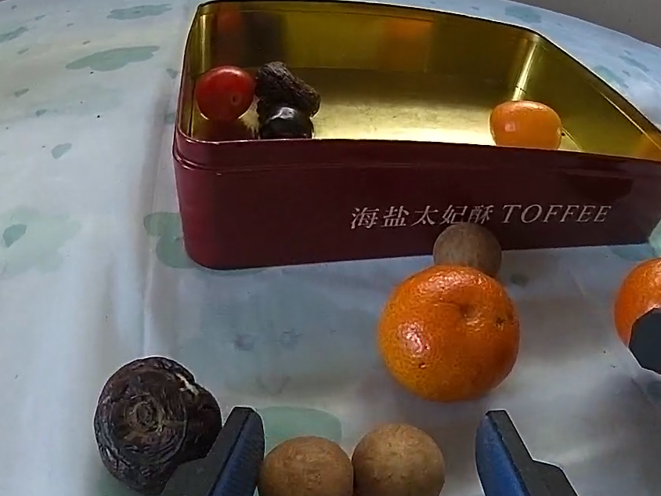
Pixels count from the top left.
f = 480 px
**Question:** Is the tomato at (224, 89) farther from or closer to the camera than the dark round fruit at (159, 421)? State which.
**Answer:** farther

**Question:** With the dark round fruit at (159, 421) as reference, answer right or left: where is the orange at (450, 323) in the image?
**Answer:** right

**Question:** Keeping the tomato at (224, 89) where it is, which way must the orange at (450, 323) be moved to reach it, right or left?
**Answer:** left

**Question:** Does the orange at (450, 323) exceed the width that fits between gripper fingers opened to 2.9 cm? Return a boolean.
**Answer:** true

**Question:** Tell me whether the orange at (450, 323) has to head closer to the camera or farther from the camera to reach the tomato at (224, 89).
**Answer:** farther

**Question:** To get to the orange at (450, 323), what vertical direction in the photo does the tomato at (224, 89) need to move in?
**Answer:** down

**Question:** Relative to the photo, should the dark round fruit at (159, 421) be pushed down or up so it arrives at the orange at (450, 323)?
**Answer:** up

